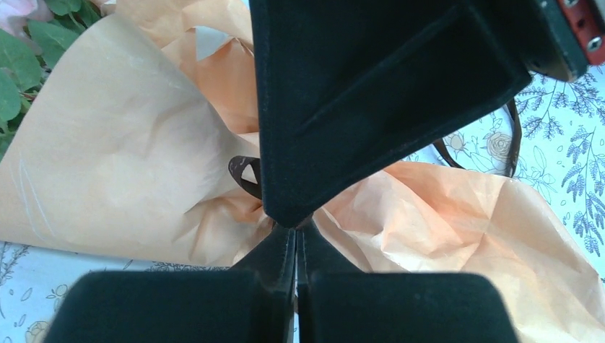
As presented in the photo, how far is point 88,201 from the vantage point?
14.9cm

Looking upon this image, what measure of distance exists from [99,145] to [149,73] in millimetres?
41

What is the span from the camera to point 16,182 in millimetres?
146

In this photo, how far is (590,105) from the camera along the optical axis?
26.9 cm

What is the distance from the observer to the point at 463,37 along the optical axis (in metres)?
0.07

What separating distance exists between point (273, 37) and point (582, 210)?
0.28 meters

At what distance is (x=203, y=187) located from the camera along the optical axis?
146mm

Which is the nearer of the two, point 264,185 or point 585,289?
point 264,185

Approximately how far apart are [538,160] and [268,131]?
0.854 feet

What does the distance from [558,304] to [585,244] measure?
10.4 centimetres

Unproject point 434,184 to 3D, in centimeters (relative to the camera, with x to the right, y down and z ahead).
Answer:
(8.5, 0.8, 20.0)

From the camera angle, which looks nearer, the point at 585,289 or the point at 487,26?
the point at 487,26

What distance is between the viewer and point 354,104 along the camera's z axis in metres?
0.08

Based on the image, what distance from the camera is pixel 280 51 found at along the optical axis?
2.94 inches

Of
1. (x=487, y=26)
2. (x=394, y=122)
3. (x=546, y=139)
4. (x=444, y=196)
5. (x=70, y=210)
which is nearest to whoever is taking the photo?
(x=487, y=26)

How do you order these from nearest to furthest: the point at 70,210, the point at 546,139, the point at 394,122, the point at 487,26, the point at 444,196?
the point at 487,26, the point at 394,122, the point at 70,210, the point at 444,196, the point at 546,139

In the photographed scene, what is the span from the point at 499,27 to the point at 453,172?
15.3 cm

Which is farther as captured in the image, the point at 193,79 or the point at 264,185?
the point at 193,79

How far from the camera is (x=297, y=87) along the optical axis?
80 mm

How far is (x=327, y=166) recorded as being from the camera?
9.2 cm

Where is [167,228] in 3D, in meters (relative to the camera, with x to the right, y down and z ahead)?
(-0.064, 0.027, 0.147)

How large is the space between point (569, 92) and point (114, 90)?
13.80 inches

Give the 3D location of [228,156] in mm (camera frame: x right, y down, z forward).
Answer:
(-36, -7, 150)
